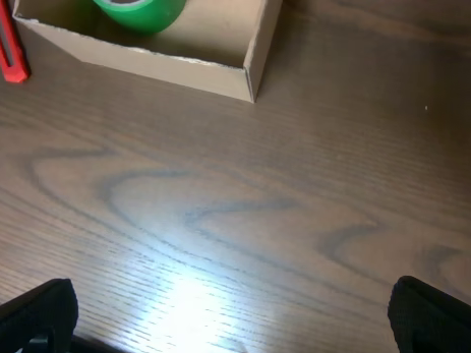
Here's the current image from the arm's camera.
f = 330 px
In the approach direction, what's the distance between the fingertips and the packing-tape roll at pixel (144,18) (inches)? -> About 10.6in
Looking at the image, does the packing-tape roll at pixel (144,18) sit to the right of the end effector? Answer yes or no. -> No
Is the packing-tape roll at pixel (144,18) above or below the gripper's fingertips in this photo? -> Above
